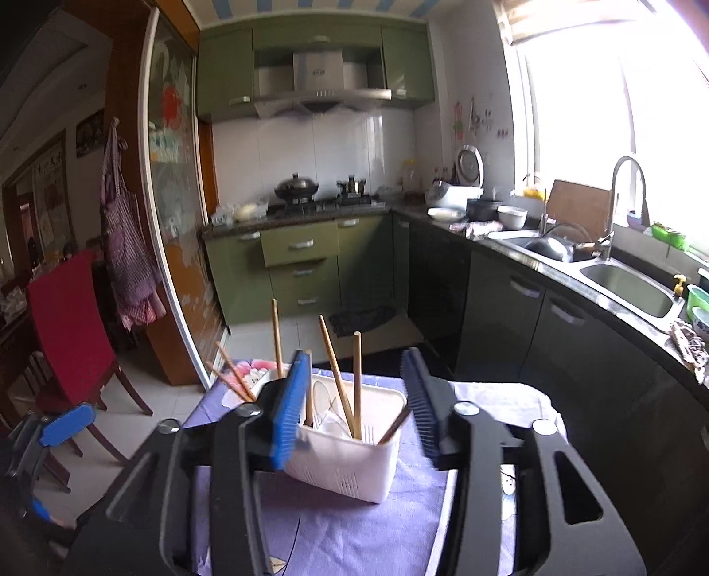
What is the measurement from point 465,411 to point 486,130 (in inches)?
75.08

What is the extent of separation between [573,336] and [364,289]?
1.569 m

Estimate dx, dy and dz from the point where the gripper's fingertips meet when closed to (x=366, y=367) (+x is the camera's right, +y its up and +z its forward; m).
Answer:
(0.085, -0.410, 1.443)

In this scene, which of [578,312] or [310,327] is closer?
[578,312]

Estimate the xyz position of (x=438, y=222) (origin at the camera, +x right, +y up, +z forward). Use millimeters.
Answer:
(430, 346, 1279)

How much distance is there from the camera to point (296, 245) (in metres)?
1.668

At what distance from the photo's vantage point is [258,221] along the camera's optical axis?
173.1 centimetres

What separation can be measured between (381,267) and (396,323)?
1.381 ft

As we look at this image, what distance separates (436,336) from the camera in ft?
4.936

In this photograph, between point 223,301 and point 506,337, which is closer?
point 506,337

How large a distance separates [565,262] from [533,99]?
1118 mm

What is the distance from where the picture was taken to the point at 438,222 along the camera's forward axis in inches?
50.46

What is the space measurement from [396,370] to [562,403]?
1.010m

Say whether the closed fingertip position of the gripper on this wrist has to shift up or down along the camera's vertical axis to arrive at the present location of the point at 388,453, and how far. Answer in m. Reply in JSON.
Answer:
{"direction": "down", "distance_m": 0.093}

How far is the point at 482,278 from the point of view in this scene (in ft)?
3.224

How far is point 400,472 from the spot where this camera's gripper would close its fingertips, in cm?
27.2

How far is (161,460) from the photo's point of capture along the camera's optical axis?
5.0 centimetres

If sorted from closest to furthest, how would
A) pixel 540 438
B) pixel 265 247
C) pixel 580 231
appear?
pixel 540 438, pixel 580 231, pixel 265 247

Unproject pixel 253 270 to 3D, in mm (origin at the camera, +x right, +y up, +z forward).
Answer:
(-669, 149, 1772)

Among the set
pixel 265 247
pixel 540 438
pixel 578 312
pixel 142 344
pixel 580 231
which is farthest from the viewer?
pixel 142 344

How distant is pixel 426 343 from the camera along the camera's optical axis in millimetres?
1685

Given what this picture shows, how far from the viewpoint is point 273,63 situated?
154.5 cm

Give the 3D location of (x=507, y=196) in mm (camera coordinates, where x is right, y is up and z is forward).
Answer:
(814, 502, 1207)

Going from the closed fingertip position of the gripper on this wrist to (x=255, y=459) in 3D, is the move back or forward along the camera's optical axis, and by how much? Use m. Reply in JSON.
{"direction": "back", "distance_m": 0.065}

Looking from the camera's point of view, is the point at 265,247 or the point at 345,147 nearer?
the point at 265,247

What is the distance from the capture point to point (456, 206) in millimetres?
1388

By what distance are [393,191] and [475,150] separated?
38.85 inches
